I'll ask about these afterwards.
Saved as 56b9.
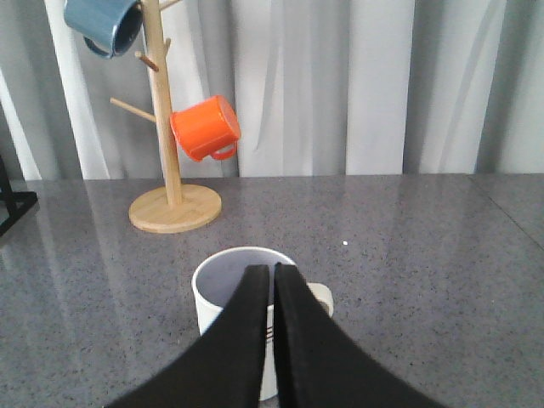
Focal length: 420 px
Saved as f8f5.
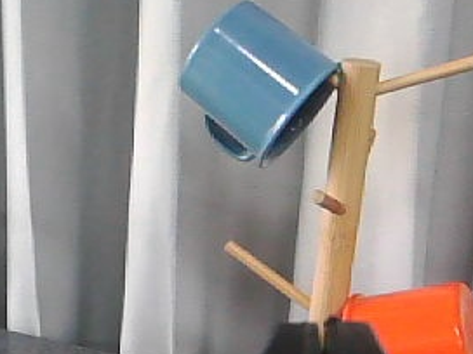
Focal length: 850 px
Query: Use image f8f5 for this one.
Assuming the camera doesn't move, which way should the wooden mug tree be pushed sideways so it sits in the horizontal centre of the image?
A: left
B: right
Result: A
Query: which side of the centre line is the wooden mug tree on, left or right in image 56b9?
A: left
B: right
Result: A
